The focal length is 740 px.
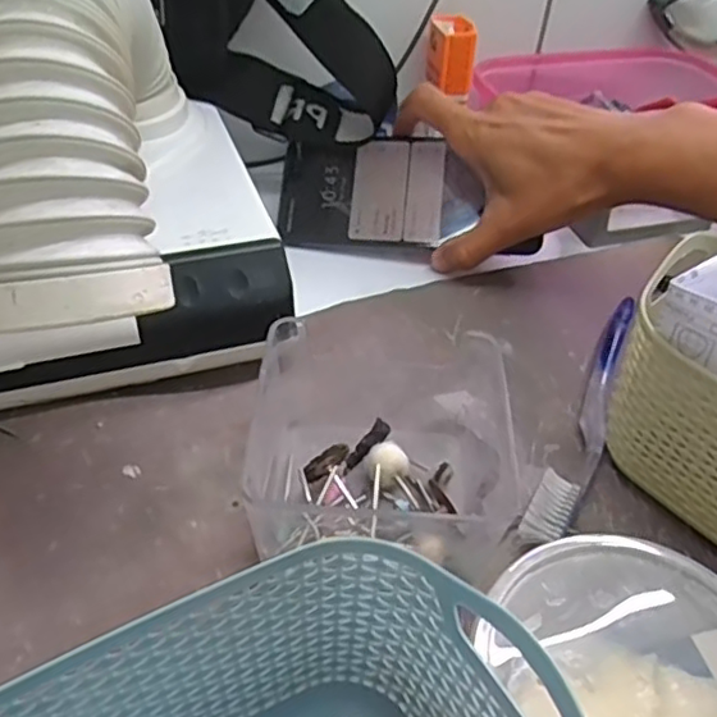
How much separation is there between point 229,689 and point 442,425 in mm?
163

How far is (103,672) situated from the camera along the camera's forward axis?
19.3 centimetres

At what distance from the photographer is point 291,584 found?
214mm

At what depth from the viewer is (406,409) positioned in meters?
0.360

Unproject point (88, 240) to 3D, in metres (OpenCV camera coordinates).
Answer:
(-0.082, -0.036, 0.225)

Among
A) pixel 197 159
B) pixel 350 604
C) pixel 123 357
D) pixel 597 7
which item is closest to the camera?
pixel 350 604

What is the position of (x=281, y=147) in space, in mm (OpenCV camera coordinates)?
(-49, -134, 469)

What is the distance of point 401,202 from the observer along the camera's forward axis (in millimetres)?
456

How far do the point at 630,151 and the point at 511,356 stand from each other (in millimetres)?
117

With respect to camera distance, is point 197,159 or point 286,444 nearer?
point 286,444

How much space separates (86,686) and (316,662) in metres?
0.081

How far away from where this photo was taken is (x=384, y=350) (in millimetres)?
384

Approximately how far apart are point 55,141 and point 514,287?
0.284 metres

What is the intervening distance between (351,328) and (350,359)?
0.025 metres

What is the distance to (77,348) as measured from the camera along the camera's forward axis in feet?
1.056

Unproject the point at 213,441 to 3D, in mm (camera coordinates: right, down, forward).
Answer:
(-65, 37, 331)

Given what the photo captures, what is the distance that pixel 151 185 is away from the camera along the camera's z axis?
1.222 feet

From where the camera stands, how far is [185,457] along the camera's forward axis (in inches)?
12.78

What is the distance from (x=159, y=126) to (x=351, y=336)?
153mm

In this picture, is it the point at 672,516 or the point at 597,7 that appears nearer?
the point at 672,516

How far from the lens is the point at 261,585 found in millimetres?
208

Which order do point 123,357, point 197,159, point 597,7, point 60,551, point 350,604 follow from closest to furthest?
point 350,604
point 60,551
point 123,357
point 197,159
point 597,7

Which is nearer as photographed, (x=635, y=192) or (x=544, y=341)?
(x=635, y=192)
